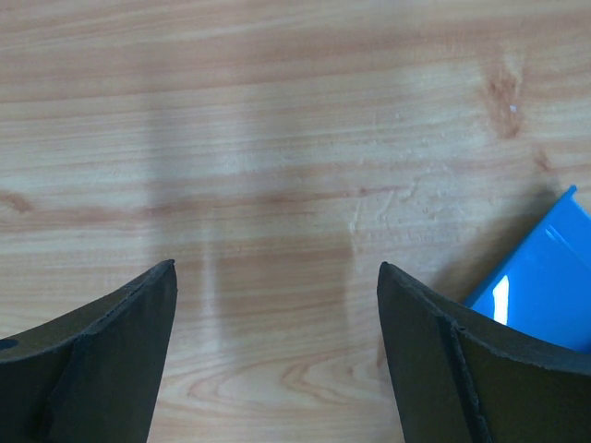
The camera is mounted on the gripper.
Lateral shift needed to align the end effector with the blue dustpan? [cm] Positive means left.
-12.5
